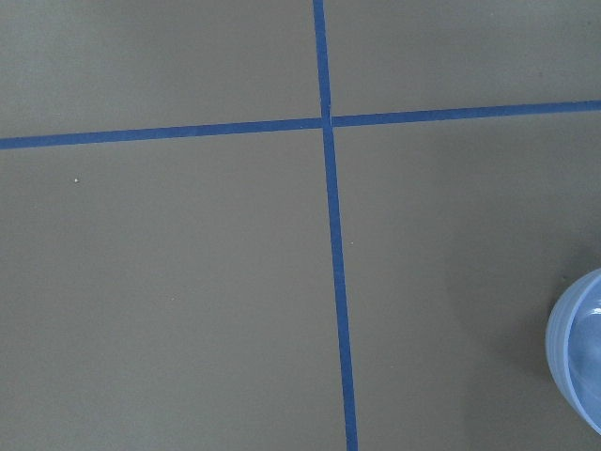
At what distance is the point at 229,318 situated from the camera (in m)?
0.397

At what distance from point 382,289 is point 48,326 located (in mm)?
306

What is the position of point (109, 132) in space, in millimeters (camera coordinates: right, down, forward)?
(-178, -88, 405)

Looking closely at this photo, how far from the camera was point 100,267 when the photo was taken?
0.398 m

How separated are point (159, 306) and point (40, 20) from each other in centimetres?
29.3

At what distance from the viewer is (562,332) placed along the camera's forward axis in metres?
0.345

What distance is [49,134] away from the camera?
0.404 meters

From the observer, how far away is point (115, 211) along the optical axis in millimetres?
401

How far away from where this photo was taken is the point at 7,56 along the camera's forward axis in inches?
16.07

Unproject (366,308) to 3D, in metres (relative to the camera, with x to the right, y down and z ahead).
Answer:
(0.061, 0.074, 0.399)

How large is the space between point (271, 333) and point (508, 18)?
373 millimetres

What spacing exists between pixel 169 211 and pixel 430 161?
9.72 inches

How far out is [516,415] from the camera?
0.396 metres

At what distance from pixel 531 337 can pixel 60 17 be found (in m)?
0.532

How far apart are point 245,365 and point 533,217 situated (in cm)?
29.9

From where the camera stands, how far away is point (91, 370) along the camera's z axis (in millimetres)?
393

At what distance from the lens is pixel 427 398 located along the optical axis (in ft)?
1.297

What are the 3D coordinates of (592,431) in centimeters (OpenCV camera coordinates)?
(26.7, 18.7, 39.6)
